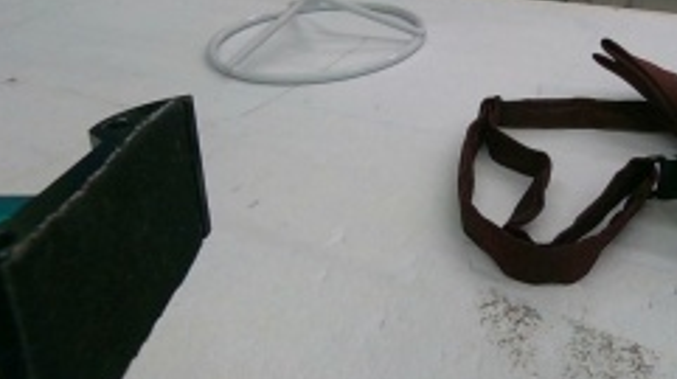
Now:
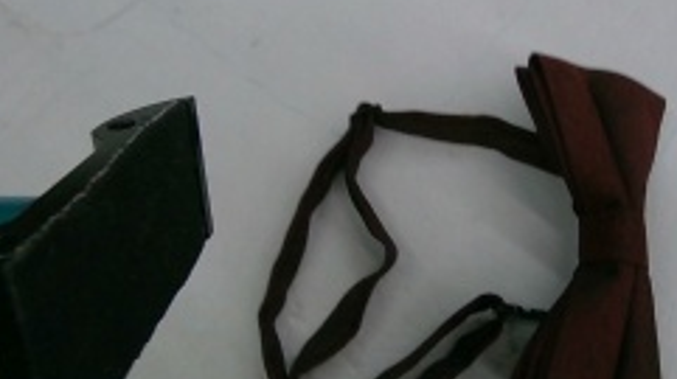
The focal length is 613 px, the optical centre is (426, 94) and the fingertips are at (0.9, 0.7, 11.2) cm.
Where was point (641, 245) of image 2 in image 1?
out of view
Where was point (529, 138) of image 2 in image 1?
[616, 107]
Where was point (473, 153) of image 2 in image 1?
[574, 132]
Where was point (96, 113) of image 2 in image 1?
[258, 153]
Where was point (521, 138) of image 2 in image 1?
[609, 109]
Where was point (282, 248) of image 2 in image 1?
[458, 174]
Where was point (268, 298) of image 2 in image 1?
[462, 195]
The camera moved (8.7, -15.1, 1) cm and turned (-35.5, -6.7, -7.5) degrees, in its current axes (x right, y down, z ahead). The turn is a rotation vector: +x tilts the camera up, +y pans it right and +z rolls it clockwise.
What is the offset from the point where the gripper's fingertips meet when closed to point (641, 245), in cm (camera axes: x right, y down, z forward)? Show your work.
Match in image 1: out of view, so can't triangulate
Estimated depth: about 17.4 cm
Right of the camera = (x - centre x) * depth / focal length = (641 - 426) * 17.4 / 613 = 6.1 cm
Down from the camera = (y - centre y) * depth / focal length = (245 - 94) * 17.4 / 613 = 4.3 cm
From the fingertips = (right, down, depth) - fingertips = (6.1, 4.3, 17.4) - (0.9, 0.7, 11.2) = (5.2, 3.6, 6.2) cm
If I closed now, would that point be between the fingertips? no
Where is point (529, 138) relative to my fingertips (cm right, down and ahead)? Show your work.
Match in image 1: (616, 107)
Lens distortion: small
With the camera's turn undone = (616, 107) rotated by (35.5, 6.7, 7.5) degrees = (773, -293)
Disparity in y = -293 - 138 = -431 px
Pixels from centre = -293 - 94 = -387 px
Depth = (focal length * move down - pixels from centre * move ahead) / disparity = (613 * (-15.1) - (-387) * 1) / (-431) = (-9256.3 - (-387)) / (-431) = -8869.3 / (-431) = 20.6 cm
Right of the camera = (x - centre x) * depth / focal length = (529 - 426) * 20.6 / 613 = 3.5 cm
Down from the camera = (y - centre y) * depth / focal length = (138 - 94) * 20.6 / 613 = 1.5 cm
From the fingertips = (right, down, depth) - fingertips = (3.5, 1.5, 20.6) - (0.9, 0.7, 11.2) = (2.6, 0.8, 9.4) cm
If I closed now, would that point be between the fingertips? no
